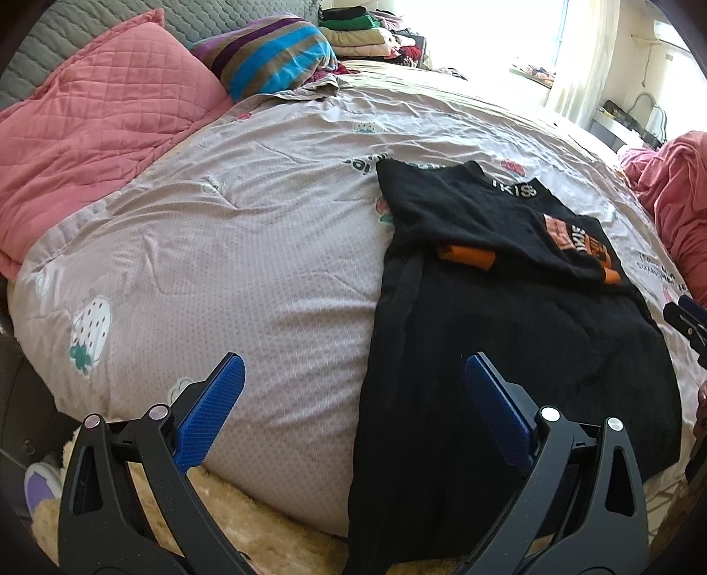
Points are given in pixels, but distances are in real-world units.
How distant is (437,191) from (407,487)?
0.283 m

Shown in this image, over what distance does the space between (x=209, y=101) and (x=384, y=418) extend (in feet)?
2.403

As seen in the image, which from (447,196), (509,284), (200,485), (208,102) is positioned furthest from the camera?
(208,102)

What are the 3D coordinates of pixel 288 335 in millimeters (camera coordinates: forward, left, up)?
(187, 46, -38)

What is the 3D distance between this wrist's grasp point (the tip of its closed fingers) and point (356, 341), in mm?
57

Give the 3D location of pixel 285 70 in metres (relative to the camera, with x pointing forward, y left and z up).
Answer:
(0.560, 0.184, 0.574)

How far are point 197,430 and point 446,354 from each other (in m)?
0.155

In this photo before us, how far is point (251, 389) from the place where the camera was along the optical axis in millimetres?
162

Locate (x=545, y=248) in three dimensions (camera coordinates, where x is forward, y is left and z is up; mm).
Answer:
(258, -223, 39)

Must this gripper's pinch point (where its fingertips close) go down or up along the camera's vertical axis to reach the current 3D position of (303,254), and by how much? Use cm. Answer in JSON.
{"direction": "up", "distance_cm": 5.9}

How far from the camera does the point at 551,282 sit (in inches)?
9.02

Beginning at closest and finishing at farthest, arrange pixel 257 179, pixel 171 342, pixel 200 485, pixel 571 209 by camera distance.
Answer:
1. pixel 200 485
2. pixel 171 342
3. pixel 257 179
4. pixel 571 209

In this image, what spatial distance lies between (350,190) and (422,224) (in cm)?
11.8

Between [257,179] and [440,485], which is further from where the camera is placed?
[257,179]

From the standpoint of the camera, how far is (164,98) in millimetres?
380

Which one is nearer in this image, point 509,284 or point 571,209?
point 509,284

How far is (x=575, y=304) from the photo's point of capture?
21.4 cm

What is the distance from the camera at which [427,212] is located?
25.1 cm

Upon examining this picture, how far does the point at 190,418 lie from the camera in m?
0.063

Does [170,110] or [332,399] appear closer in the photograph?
[332,399]

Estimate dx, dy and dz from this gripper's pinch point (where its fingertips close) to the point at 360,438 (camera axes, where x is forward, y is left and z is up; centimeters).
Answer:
(0.6, -0.5, -5.4)

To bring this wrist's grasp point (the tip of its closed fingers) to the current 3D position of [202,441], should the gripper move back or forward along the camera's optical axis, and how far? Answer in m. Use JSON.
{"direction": "back", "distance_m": 0.064}

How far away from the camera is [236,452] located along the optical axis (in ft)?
0.468

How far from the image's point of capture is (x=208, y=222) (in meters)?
0.264

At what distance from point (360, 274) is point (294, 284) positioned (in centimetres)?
5.7

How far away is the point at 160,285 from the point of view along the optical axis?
20.4 centimetres

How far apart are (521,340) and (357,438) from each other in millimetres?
145
